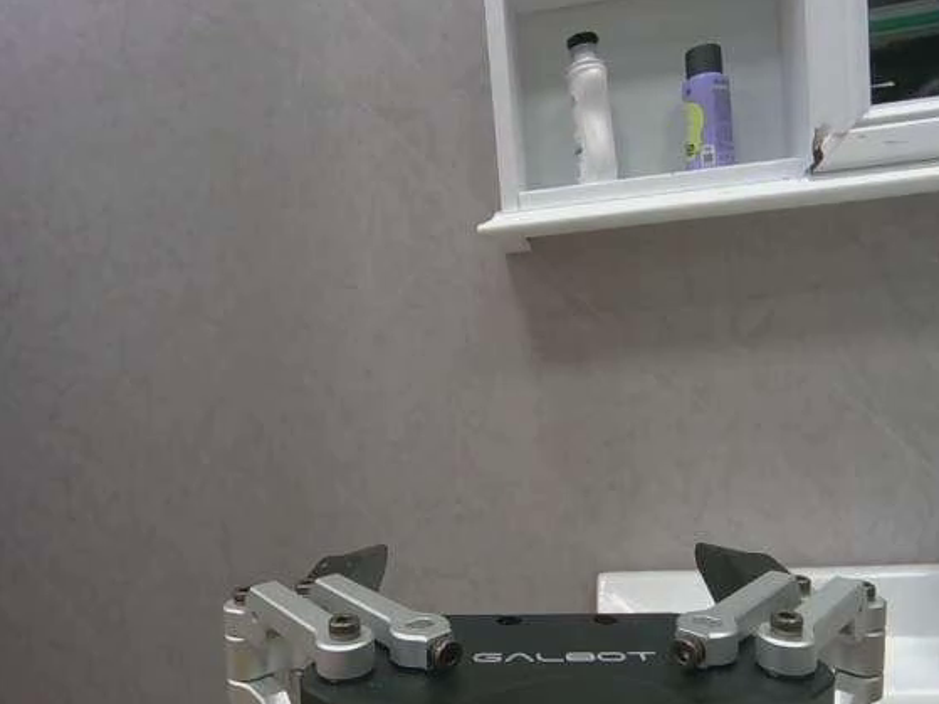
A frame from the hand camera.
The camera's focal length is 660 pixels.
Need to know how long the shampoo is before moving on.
11.6 centimetres.
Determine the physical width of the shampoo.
4.1 centimetres.
